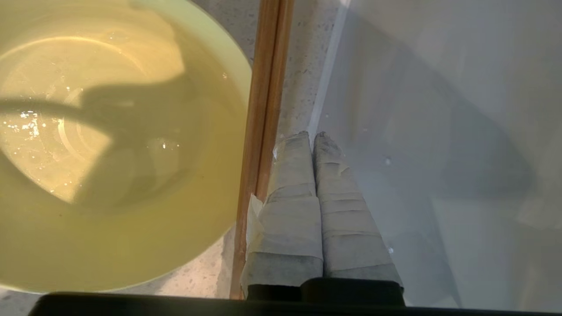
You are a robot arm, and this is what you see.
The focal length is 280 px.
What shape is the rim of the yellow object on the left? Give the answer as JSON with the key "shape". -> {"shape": "round"}
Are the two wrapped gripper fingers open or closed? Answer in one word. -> Closed
Taking depth into account, what's the distance between the bowl @ x=110, y=140 and the point at x=178, y=129? Tell me briefly. -> Close to 0.036m.
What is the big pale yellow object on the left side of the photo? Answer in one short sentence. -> It is a bowl or basin.
Is it more than 0.068m from the camera to the point at x=54, y=84? -> yes
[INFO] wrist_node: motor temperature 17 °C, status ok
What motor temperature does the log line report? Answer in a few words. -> 17 °C
Along the viewing direction, how far away is the bowl @ x=110, y=140? Answer in a sentence. -> The camera is 0.153m from the bowl @ x=110, y=140.
